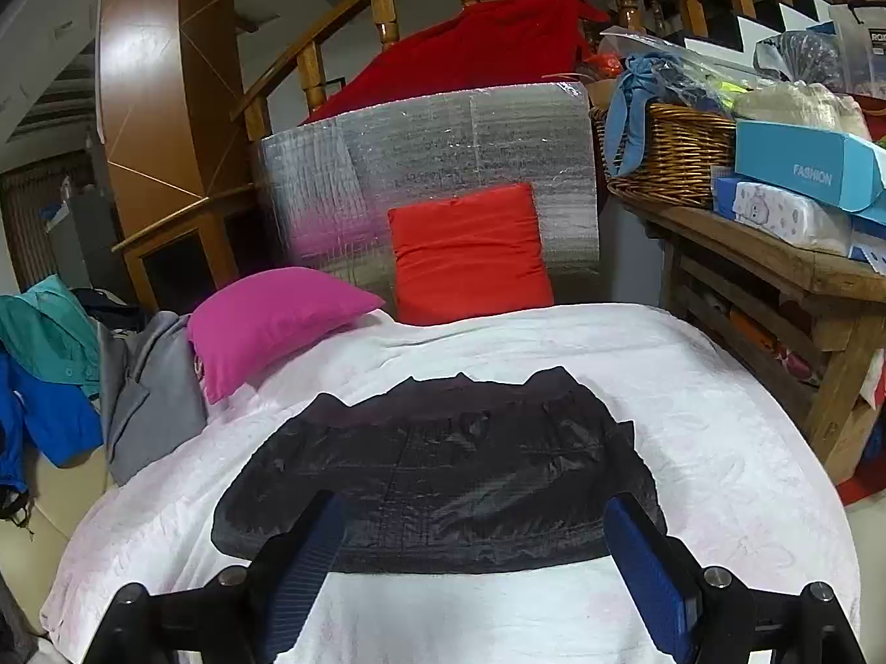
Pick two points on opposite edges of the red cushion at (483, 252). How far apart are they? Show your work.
Physical size ~ 39.2 cm
Endpoints: (396, 267), (540, 243)
Size in pixels = sqrt((540 - 396)**2 + (267 - 243)**2) = 146 px
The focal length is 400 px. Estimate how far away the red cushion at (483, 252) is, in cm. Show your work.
Depth = focal length * physical size / size in pixels = 400 * 39.2 / 146 = 107.4 cm
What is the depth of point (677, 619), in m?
0.07
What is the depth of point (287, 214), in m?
1.06
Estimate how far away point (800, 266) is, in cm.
37.0
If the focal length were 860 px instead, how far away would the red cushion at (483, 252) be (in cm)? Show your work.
Depth = focal length * physical size / size in pixels = 860 * 39.2 / 146 = 230.9 cm
